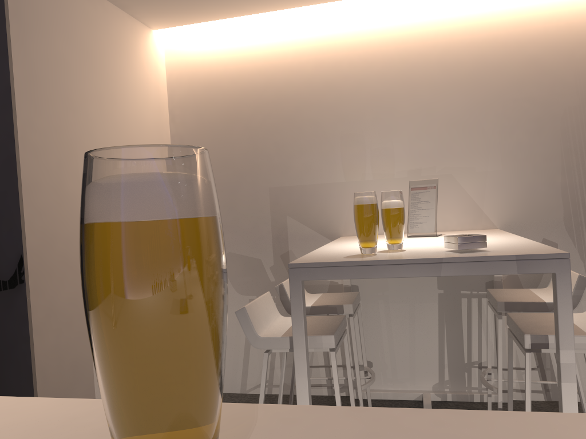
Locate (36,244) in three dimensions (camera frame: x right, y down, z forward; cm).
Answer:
(-118, 11, 233)

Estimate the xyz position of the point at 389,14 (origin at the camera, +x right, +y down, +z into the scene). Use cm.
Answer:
(63, -134, 330)

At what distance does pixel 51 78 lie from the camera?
249 centimetres

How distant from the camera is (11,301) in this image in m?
2.27

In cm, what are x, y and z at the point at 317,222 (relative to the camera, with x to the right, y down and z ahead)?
(17, 2, 346)

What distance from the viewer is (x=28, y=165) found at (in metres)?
2.31

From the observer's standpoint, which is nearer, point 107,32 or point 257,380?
point 107,32

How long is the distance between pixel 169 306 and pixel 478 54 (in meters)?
3.30

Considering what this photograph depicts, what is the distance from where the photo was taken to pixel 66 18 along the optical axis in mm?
2630

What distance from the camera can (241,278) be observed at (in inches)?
142

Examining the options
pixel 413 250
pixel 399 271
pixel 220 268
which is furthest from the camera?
pixel 413 250

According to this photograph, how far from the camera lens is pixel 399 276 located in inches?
73.8

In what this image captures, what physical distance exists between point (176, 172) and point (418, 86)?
3.18m

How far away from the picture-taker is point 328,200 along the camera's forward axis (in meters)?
3.44

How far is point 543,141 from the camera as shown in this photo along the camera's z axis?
3.12m

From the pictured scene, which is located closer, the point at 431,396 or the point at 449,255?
the point at 449,255

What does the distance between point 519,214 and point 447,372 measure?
1.12 m

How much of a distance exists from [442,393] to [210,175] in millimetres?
3278

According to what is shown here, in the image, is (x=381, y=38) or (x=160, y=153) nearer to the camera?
(x=160, y=153)

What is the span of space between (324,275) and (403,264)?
11.8 inches

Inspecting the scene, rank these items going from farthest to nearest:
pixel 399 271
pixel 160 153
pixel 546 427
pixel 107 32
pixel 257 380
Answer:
pixel 257 380, pixel 107 32, pixel 399 271, pixel 546 427, pixel 160 153

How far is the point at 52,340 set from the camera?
2.40m

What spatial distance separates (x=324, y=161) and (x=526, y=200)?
1299 millimetres
